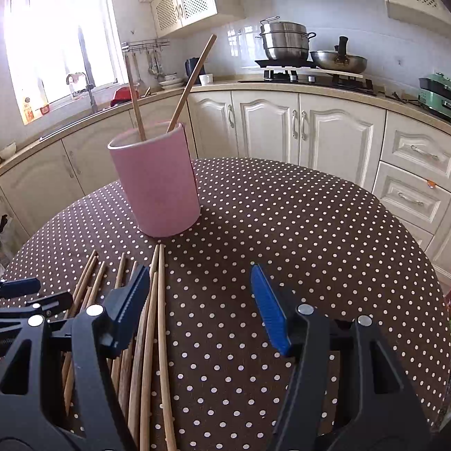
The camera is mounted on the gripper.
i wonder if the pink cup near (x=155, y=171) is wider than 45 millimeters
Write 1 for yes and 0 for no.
1
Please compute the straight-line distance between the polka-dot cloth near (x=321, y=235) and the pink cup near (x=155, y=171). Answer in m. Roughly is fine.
0.17 meters or so.
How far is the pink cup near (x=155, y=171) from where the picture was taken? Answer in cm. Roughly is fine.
19 centimeters from the camera.
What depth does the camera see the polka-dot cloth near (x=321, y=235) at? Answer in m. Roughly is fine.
It's roughly 0.19 meters from the lens.
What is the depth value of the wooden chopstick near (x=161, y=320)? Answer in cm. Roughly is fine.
Approximately 15 centimeters.
